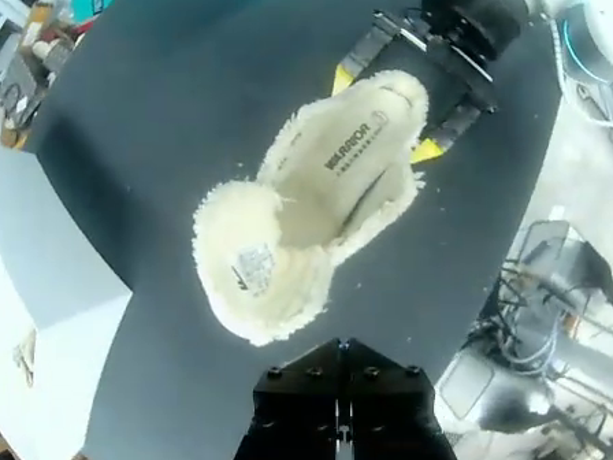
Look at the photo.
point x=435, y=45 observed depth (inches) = 7.2
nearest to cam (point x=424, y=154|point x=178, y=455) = point x=424, y=154
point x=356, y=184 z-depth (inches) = 9.4
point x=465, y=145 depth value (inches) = 10.1
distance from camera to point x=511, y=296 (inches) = 33.1
